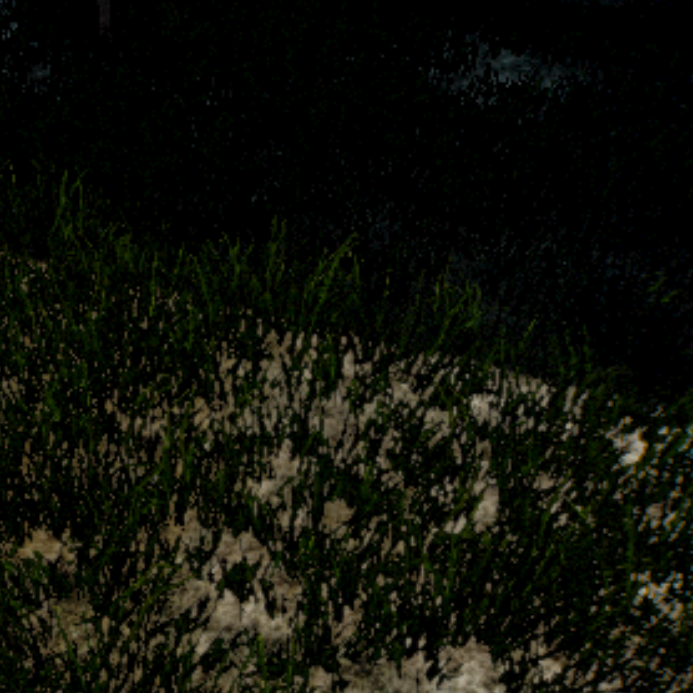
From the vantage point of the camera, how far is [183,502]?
13.2 feet

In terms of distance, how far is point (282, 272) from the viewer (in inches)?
217

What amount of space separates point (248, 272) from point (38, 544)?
2.47 metres

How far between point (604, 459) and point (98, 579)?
2819mm

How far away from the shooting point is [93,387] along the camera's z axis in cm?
434

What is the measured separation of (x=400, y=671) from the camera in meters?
3.63

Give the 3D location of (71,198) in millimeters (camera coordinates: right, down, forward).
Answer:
(-2214, -1178, 6027)

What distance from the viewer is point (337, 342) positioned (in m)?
5.34

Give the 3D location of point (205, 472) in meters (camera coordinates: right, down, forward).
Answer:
(-0.75, 0.65, 4.03)

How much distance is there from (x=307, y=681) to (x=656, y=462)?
270cm

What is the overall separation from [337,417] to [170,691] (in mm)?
2090

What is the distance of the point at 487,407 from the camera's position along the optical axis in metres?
5.25

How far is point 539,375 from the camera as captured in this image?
560cm

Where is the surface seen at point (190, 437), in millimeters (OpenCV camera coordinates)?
(-882, 500, 4288)

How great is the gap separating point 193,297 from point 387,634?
2.48 metres

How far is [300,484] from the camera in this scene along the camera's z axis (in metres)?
4.10

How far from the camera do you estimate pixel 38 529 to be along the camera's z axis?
3.87 meters

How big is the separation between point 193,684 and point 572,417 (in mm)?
2822
